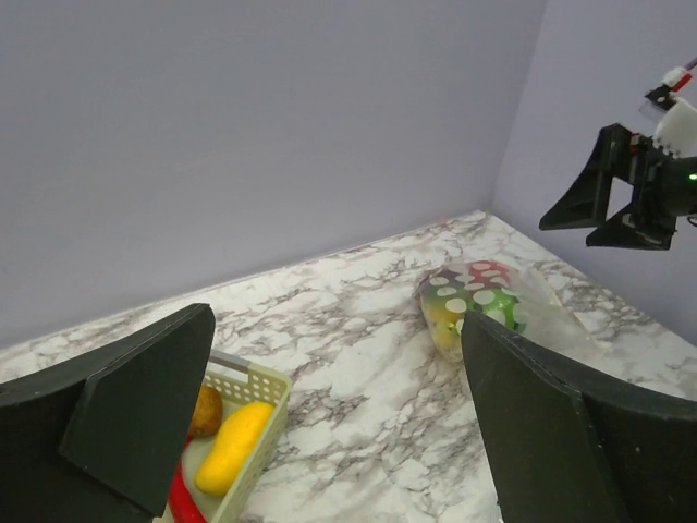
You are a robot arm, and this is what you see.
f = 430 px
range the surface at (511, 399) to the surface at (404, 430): 50.3 cm
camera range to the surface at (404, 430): 56.7 cm
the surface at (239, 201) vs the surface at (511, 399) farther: The surface at (239, 201)
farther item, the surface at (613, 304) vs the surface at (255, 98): The surface at (613, 304)
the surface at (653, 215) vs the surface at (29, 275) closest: The surface at (653, 215)
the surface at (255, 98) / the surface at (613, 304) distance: 73.6 cm
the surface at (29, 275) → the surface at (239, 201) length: 32.0 cm
